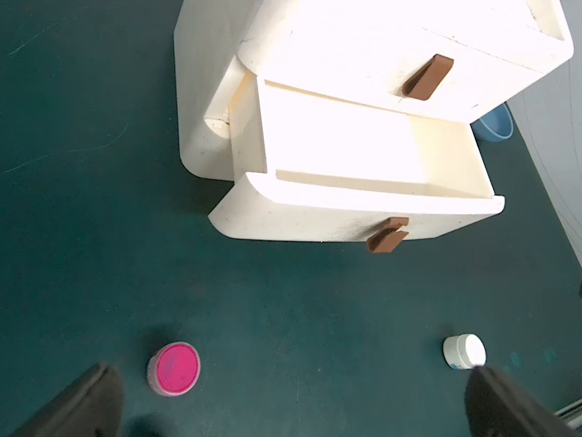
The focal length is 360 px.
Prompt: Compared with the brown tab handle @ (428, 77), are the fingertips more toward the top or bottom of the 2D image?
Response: The fingertips are closer to the bottom edge than the brown tab handle @ (428, 77).

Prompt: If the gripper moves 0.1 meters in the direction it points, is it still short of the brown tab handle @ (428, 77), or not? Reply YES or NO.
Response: YES

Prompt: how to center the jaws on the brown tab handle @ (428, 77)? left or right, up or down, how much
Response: To line the gripper up with the brown tab handle @ (428, 77), it should move 0.096 meters right and 0.032 meters up.

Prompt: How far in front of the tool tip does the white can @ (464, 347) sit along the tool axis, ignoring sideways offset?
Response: Depth-wise, along the approach, the white can @ (464, 347) lies in front of the fingers by 0.223 meters.

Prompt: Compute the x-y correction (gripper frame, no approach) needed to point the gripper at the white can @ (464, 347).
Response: Aligning the claw with the white can @ (464, 347) in the gripper's frame takes 0.190 meters right and 0.252 meters down.

